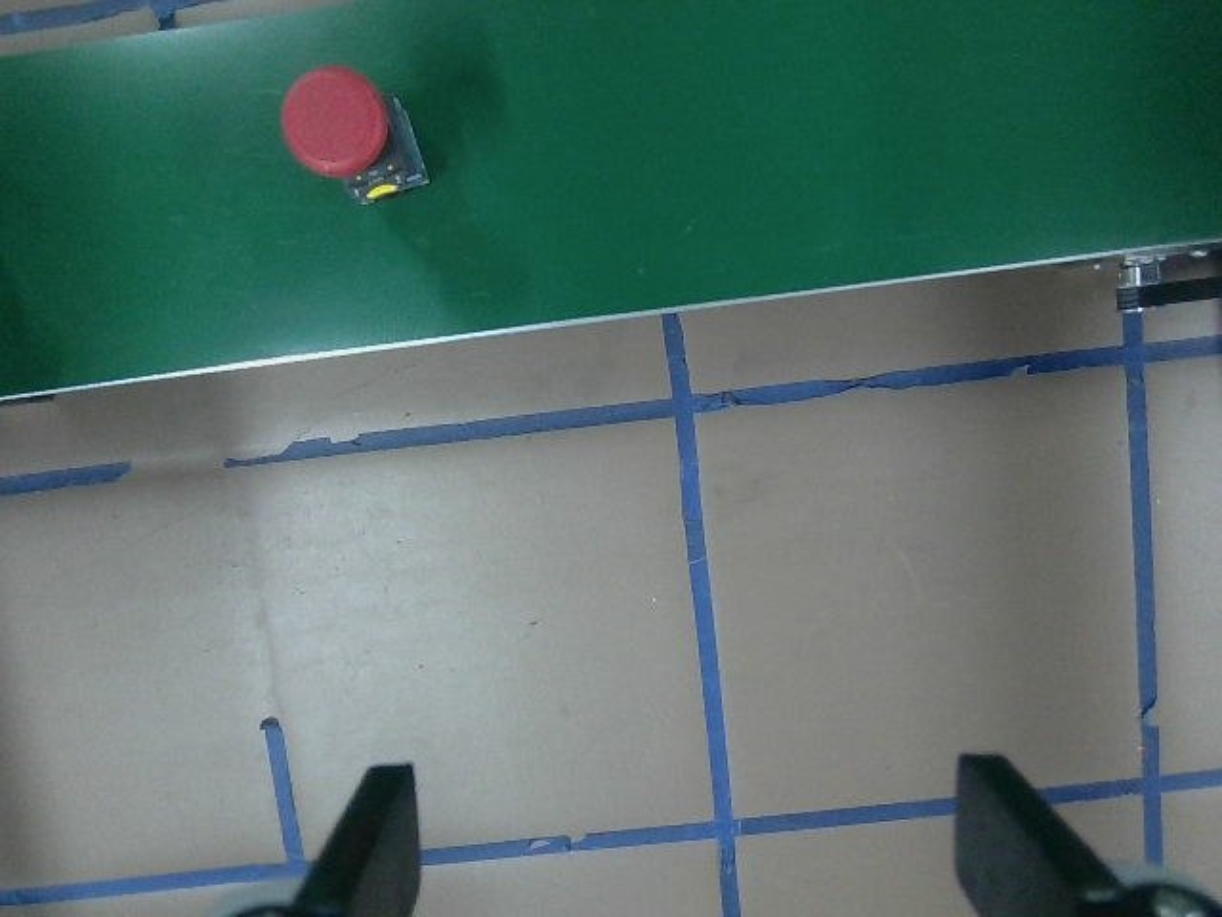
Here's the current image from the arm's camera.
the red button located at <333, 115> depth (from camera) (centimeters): 33
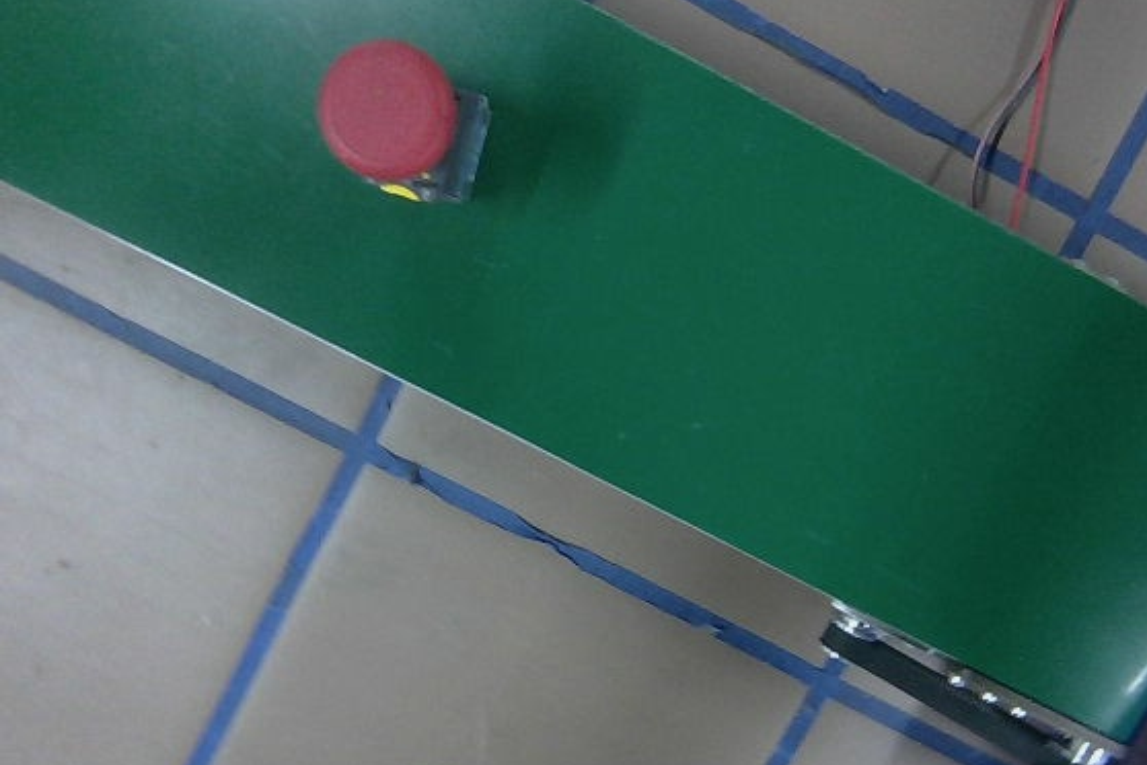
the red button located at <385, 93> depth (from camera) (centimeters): 28
